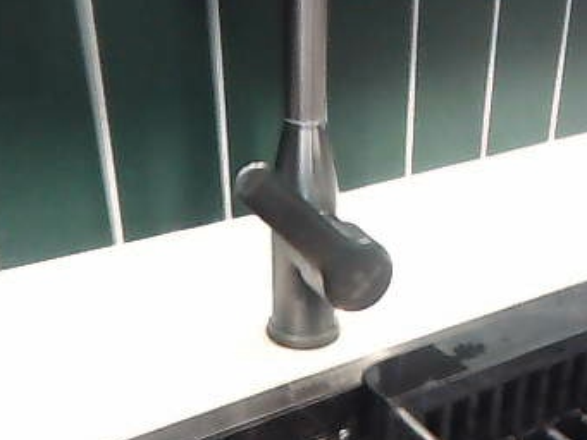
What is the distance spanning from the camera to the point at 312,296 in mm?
473

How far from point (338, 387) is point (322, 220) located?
10.8 cm

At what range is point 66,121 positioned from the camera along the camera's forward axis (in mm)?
456

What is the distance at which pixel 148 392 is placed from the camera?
44.5 centimetres

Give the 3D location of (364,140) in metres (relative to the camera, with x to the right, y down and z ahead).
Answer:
(0.052, -0.058, 0.572)

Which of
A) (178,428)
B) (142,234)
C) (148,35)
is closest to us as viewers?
(178,428)

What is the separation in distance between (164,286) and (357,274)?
0.160 m

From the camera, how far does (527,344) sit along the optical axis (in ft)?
1.563

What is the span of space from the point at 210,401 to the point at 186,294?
0.104 meters

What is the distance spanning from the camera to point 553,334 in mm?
489

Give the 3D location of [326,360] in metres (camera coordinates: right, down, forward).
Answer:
(0.020, 0.086, 0.475)

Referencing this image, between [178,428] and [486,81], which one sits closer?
[178,428]

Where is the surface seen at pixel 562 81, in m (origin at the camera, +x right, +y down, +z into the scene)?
(0.224, -0.115, 0.657)

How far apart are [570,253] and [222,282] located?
0.277m

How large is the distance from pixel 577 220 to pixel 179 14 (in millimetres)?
387

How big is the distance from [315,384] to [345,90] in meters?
0.213

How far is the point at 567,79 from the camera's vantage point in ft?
2.160

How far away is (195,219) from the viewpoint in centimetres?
52.2

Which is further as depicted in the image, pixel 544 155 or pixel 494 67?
pixel 544 155

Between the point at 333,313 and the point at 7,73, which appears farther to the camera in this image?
the point at 333,313

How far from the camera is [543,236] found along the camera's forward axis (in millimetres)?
637

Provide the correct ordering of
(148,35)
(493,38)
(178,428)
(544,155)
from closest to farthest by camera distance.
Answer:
(178,428), (148,35), (493,38), (544,155)

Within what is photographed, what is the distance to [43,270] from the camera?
0.478 meters
